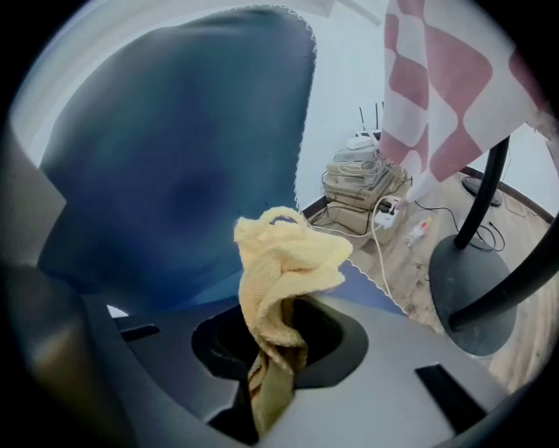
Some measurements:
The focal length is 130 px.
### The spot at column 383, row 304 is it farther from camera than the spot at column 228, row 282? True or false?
False

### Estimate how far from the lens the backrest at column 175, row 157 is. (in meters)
0.079m

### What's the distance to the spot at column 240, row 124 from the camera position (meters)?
0.088m

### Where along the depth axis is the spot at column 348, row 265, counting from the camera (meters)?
0.136m

